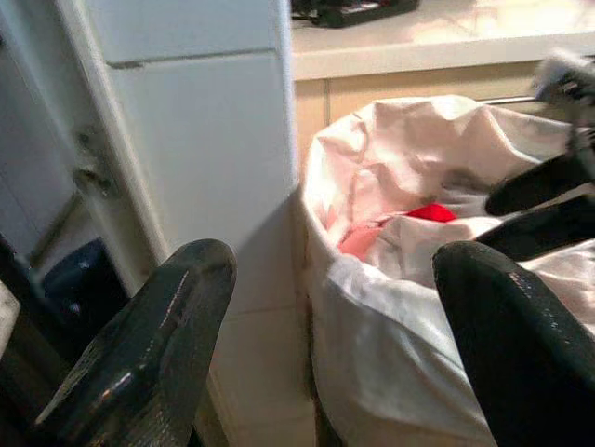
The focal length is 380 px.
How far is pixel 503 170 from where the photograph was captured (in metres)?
0.480

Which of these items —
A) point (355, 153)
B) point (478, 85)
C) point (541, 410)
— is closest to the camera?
point (541, 410)

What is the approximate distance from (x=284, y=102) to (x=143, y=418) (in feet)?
0.889

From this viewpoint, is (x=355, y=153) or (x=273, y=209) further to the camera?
(x=355, y=153)

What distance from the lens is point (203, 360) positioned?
0.264 feet

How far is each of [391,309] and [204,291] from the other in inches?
6.86

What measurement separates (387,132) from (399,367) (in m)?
0.319

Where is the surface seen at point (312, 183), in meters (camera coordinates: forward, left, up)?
(0.327, -0.012, 0.035)

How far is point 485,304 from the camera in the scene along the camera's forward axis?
0.078 metres

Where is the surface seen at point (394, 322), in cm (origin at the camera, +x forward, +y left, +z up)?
(23.1, -5.9, -6.0)

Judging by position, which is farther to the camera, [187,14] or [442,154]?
[442,154]

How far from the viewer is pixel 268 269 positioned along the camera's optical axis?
0.406 m

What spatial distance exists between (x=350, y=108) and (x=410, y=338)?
1.260 ft

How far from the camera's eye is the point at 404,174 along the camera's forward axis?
51.5 cm

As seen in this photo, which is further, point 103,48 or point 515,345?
point 103,48

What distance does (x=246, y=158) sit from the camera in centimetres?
32.2

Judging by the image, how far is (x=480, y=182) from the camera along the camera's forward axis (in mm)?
502

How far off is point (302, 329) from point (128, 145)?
301 mm

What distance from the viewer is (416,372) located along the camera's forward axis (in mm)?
231

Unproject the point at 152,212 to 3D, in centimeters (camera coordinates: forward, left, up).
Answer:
(33.1, 13.0, 1.0)

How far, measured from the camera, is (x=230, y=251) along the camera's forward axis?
0.101 m

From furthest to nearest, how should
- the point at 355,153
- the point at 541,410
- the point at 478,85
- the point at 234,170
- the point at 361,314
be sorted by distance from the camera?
the point at 478,85, the point at 355,153, the point at 234,170, the point at 361,314, the point at 541,410
